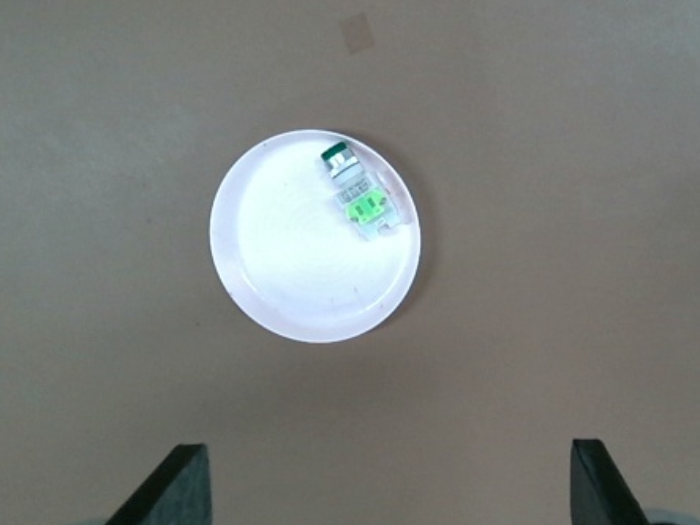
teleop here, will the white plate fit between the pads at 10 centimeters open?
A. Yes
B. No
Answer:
B.
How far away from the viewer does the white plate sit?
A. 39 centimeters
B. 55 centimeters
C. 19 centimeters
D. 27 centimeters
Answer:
B.
